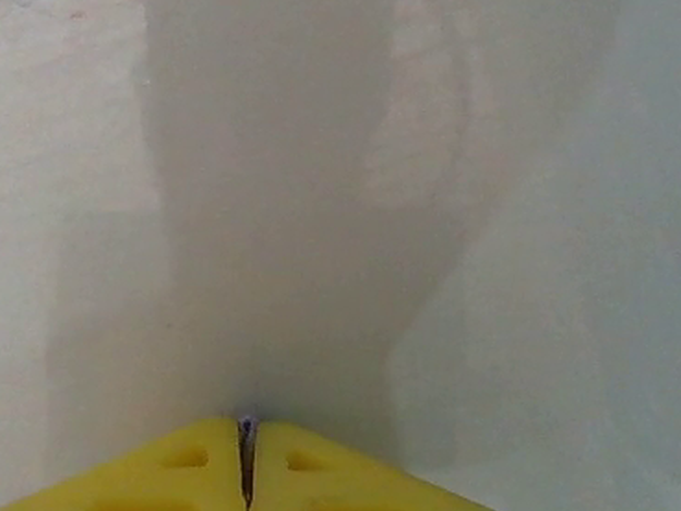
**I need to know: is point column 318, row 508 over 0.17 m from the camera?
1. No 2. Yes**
1

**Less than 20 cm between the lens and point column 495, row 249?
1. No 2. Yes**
2

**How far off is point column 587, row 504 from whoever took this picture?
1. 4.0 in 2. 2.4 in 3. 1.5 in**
1

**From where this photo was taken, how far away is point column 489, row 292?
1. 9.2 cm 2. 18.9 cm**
1

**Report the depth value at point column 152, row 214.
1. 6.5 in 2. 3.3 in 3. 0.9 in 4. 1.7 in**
2

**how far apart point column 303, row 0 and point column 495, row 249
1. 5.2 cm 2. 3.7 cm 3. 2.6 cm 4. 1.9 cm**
2

